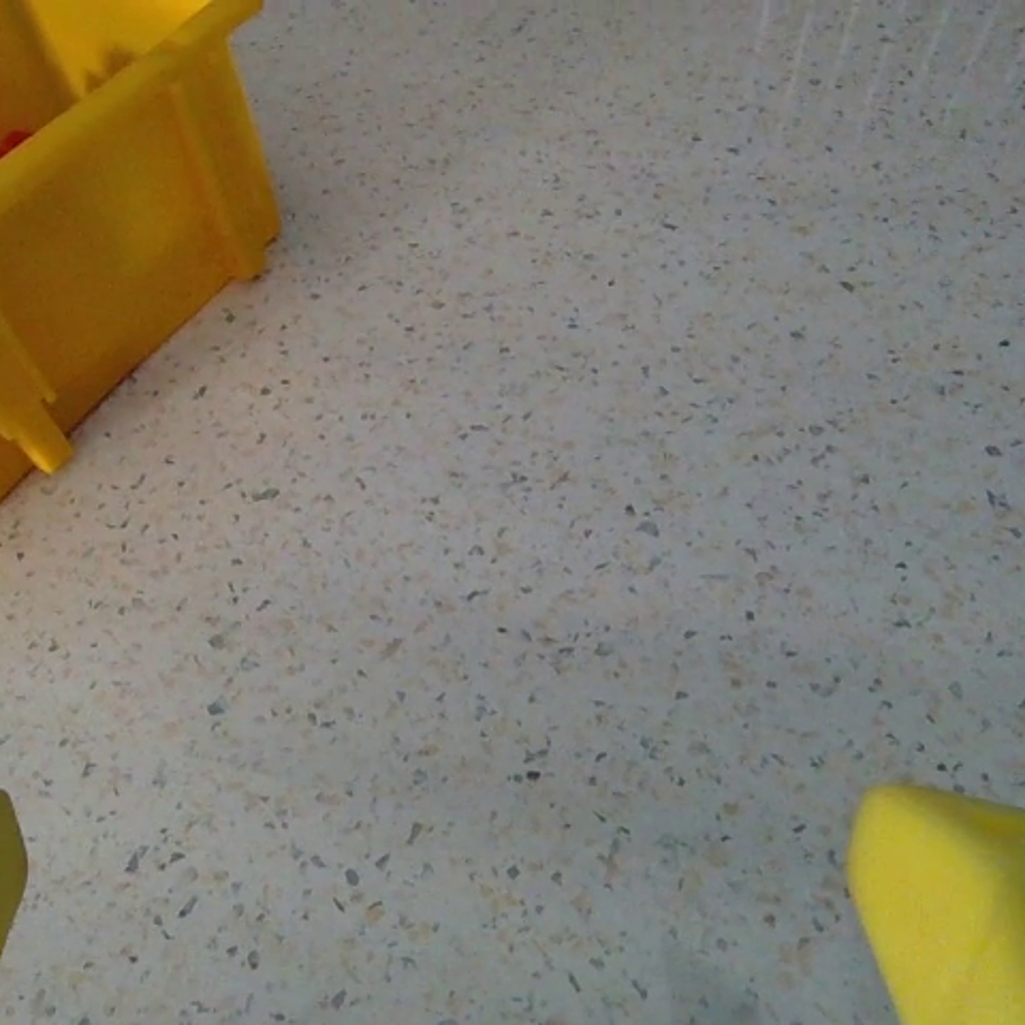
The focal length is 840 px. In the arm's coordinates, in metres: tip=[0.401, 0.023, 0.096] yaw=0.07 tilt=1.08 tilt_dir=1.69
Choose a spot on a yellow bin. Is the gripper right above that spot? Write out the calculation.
Yellow bin: at (54, 259)
Spot straight below the gripper: (471, 949)
Error right in the picture ≈ -0.098 m
Error up in the picture ≈ 0.150 m
Picture right, in the arm's axes = (cos(yaw), sin(yaw)) = (cos(0.07), sin(0.07)) = (0.998, 0.070)
Picture up, in the arm's axes = (-sin(yaw), cos(yaw)) = (-0.070, 0.998)
Move = error right * picture right + error up * picture up = -0.098 * (0.998, 0.070) + 0.150 * (-0.070, 0.998) = (-0.108, 0.143) m
Target = tip + move = (0.401, 0.023) + (-0.108, 0.143) = (0.293, 0.166) m
Distance to move = sqrt((-0.108)^2 + 0.143^2) = 0.179 m
Lined up (within 0.02 m)? 0.179 >= 0.02, so no
